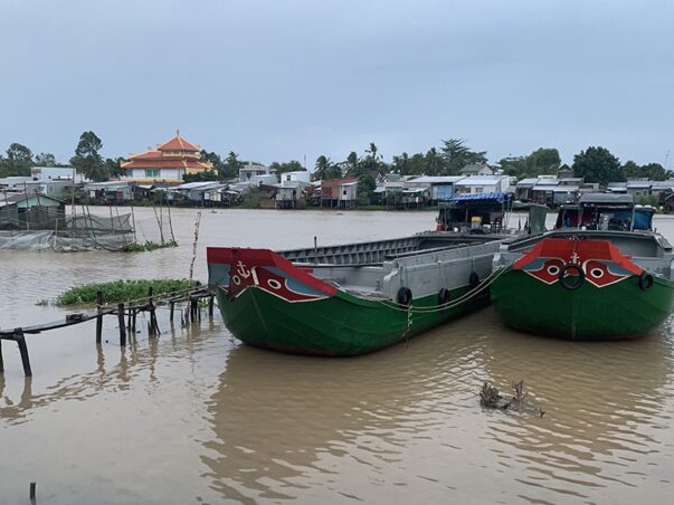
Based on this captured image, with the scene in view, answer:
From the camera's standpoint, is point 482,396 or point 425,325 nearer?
point 482,396

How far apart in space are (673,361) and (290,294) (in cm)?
712

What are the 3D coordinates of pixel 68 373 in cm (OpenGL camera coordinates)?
(-449, -203, -976)

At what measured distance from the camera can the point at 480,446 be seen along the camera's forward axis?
7.26 meters

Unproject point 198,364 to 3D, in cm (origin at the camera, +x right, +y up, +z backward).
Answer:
(-243, -197, -1036)

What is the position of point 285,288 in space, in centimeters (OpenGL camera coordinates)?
(-81, -57, -928)

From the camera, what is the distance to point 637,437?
769 centimetres

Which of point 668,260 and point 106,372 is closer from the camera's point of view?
point 106,372

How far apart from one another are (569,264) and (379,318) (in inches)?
138

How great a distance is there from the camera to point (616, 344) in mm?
11758

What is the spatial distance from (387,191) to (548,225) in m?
22.2

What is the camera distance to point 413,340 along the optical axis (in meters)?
12.0

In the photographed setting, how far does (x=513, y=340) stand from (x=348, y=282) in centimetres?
357

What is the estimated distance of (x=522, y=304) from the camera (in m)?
11.6

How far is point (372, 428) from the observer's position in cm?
780

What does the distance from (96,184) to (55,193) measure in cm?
755

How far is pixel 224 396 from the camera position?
8867 millimetres

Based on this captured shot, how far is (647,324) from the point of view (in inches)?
457

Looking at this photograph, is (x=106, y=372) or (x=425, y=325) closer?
(x=106, y=372)

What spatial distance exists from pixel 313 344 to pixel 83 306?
7.82 metres

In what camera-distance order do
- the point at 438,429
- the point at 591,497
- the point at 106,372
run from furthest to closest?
the point at 106,372, the point at 438,429, the point at 591,497

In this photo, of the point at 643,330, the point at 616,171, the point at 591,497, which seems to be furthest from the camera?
the point at 616,171

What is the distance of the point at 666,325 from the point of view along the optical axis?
13928mm
